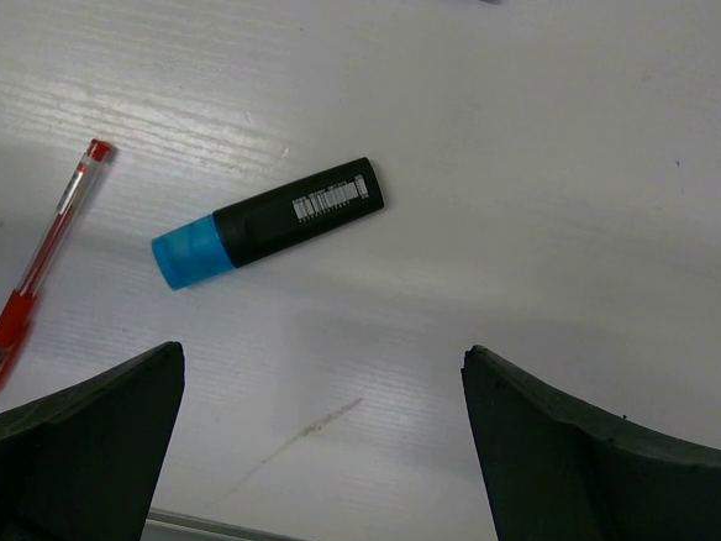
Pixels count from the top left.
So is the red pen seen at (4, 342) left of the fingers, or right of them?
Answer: Left.
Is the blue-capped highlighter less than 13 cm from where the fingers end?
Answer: Yes.
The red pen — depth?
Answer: 23.7 cm.
